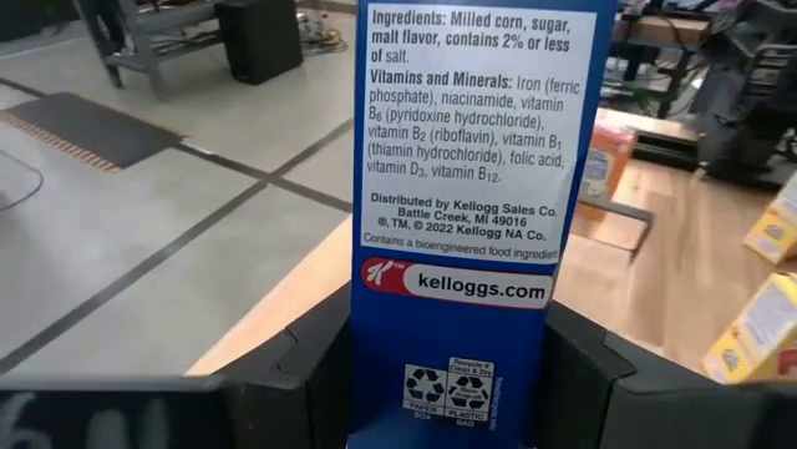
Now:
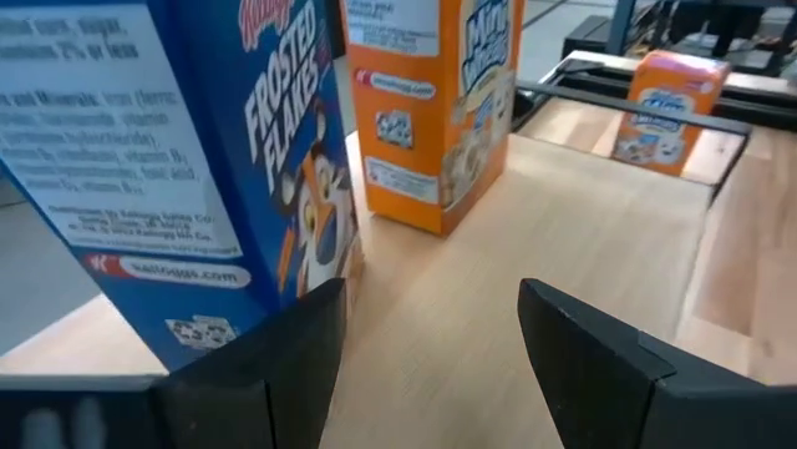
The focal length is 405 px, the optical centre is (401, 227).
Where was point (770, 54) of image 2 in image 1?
[669, 78]
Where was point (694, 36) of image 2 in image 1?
[612, 60]
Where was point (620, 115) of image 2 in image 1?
hidden
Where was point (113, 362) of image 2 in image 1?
hidden
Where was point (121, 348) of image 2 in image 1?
hidden
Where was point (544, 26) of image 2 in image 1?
hidden
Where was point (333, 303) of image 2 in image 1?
on the gripper
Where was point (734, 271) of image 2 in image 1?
[649, 294]
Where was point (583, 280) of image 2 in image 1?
hidden
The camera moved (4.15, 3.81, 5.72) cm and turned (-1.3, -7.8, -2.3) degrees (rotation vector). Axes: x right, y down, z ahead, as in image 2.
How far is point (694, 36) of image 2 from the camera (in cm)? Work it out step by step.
In image 1: (612, 60)
Lens distortion: small
Corrected for the turn = (612, 60) rotated by (1.3, 7.8, 2.3) degrees = (698, 44)
Parallax in y = 44 - 36 = 8 px, too small to triangulate
Depth by eye ~ 261.4 cm
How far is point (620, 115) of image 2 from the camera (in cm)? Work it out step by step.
In image 1: hidden, so can't triangulate
Depth by eye ~ 57.4 cm
